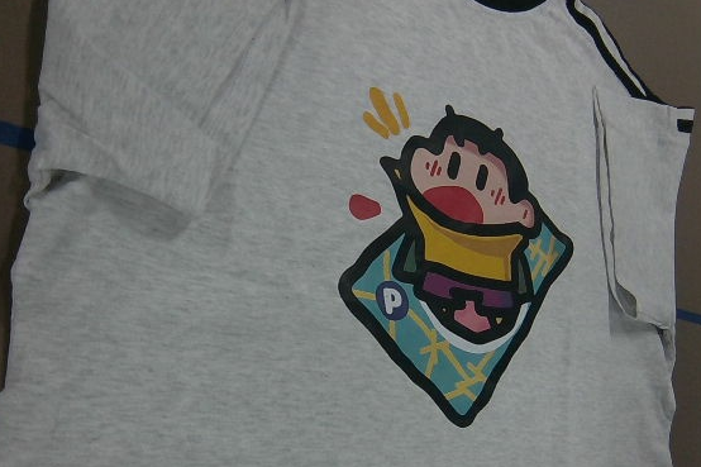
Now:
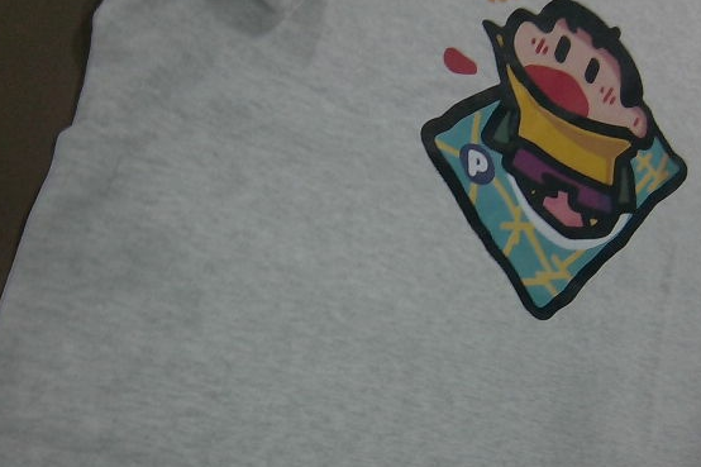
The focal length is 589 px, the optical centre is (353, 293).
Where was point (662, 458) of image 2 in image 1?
out of view
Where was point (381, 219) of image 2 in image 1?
[314, 380]
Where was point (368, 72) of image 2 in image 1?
[283, 244]
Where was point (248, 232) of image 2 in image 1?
[193, 436]
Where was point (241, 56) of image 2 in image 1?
[160, 266]
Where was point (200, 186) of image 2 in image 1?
[140, 407]
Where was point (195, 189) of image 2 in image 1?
[135, 411]
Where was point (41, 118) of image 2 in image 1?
out of view
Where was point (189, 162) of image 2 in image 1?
[125, 387]
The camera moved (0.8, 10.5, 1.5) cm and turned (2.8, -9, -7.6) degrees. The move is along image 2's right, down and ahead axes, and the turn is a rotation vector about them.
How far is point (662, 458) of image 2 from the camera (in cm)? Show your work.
In image 1: out of view, so can't triangulate
Estimated depth ≈ 40.3 cm
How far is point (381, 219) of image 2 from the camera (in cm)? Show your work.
In image 1: (314, 380)
Lens distortion: small
Corrected for the turn = (314, 380) rotated by (-2.8, 9, 7.6) degrees = (393, 410)
Parallax in y = 410 - 219 = 191 px
Pixels from centre = 410 - 293 = 117 px
Depth = (focal length · move down - pixels from centre · move ahead) / parallax = (589 · 10.5 - 117 · 1.5) / 191 = (6184.5 - 175.5) / 191 = 6009 / 191 = 31.5 cm
